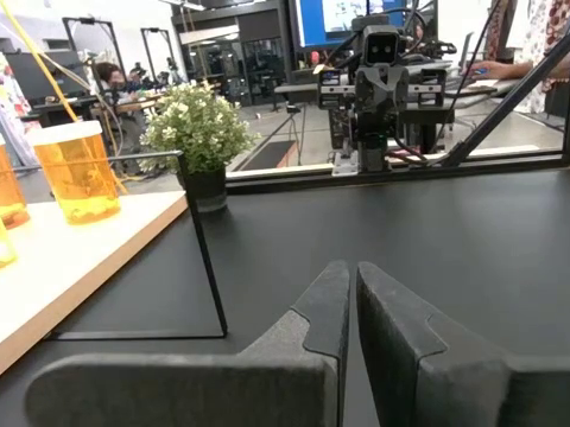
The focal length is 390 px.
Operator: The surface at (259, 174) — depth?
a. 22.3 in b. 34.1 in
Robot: b
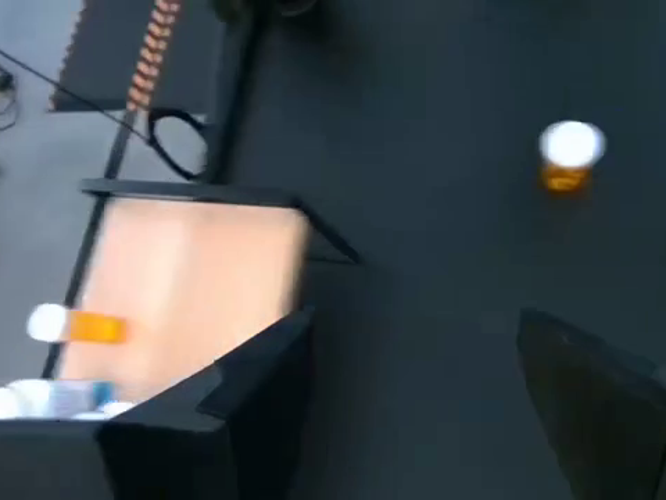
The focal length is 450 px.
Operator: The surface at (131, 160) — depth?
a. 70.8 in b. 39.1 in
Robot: a
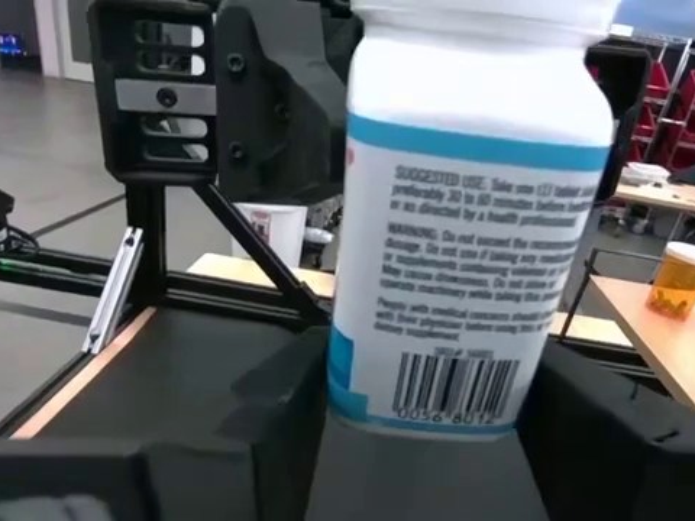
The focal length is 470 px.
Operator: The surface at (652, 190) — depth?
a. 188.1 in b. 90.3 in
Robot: b
